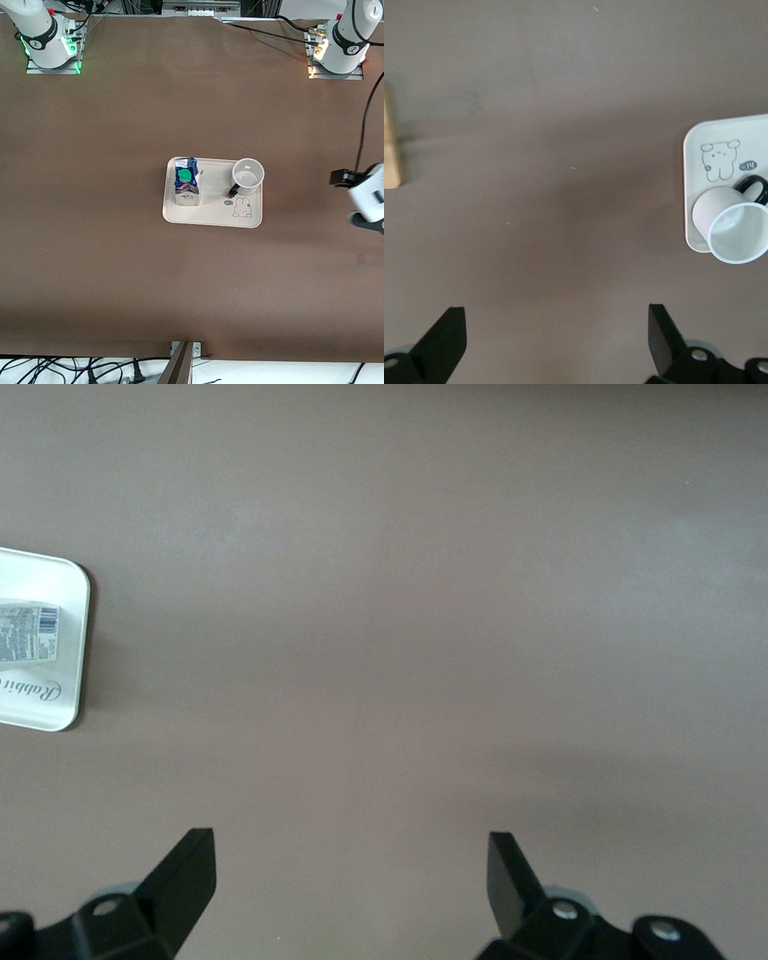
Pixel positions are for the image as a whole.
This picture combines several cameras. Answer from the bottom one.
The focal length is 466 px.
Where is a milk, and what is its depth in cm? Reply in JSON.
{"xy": [25, 631], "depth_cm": 54.5}
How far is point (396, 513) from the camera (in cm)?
56.0
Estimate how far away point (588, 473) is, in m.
0.548
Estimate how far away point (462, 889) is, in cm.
61.9
